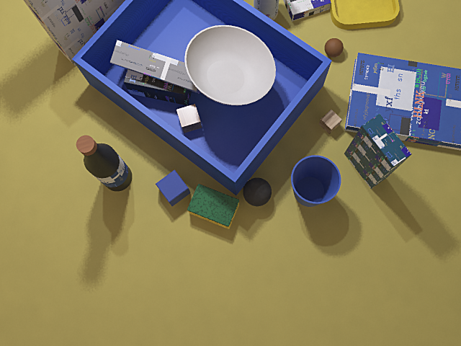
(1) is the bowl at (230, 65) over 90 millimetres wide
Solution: yes
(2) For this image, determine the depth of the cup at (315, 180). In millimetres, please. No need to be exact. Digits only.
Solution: 1091
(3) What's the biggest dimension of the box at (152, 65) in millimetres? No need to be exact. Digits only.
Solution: 159
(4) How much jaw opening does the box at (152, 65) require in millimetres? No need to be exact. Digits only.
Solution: 46
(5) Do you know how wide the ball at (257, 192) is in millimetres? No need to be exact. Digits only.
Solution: 54
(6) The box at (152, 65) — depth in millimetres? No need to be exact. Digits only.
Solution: 1064
